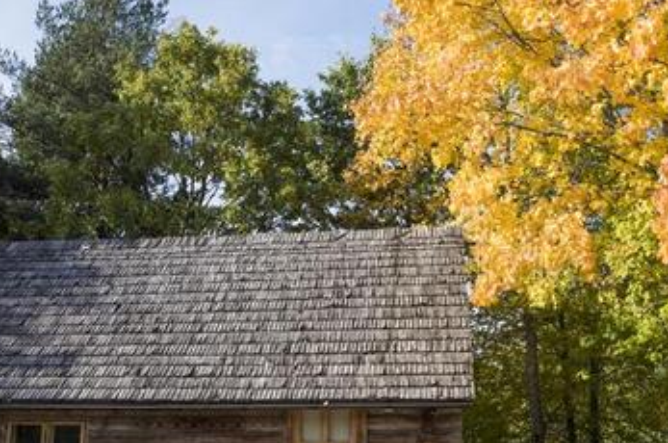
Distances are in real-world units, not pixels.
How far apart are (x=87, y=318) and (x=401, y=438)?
23.3 feet

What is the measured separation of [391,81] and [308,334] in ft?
17.2

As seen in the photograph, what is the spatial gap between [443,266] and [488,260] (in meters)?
3.70

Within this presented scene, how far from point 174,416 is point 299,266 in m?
4.38

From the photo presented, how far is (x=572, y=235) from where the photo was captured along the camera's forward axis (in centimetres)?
1321

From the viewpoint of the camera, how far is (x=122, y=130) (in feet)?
103

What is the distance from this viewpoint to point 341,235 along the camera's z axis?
64.2 feet

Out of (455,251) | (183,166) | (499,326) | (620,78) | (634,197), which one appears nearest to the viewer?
(620,78)

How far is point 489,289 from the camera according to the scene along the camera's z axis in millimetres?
14047

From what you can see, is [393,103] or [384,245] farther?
[384,245]

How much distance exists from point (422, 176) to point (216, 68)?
9.51m

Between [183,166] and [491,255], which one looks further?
[183,166]

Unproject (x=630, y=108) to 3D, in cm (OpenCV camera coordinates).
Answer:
(524, -199, 1488)

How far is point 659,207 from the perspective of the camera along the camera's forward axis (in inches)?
434

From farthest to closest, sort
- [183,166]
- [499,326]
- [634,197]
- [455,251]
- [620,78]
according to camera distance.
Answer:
1. [183,166]
2. [499,326]
3. [455,251]
4. [634,197]
5. [620,78]

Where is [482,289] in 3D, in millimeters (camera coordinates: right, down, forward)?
(2483, 1144, 14146)

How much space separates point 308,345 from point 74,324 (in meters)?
5.11

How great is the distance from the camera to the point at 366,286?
17.7 m

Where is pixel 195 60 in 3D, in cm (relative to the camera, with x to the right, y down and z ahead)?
(-524, -609, 3270)

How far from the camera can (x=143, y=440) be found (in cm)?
1611

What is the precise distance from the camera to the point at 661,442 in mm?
25454

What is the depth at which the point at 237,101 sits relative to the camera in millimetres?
31458

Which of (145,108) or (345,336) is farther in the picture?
(145,108)
